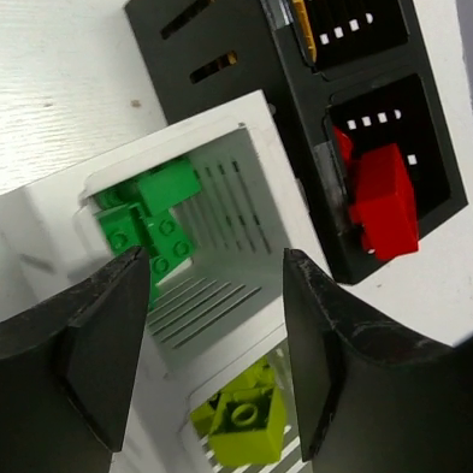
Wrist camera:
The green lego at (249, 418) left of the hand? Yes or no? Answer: no
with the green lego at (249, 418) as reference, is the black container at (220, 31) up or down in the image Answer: up
